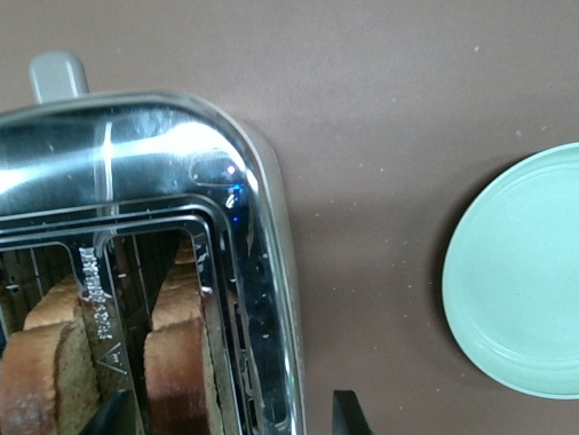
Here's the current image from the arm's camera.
Operator: How far in the gripper's pointing direction does the mint-green plate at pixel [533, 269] lie beyond the fingertips in millimetres?
Robot: 182
Operator: Left of the end effector or right of it, where's the mint-green plate?
Robot: right
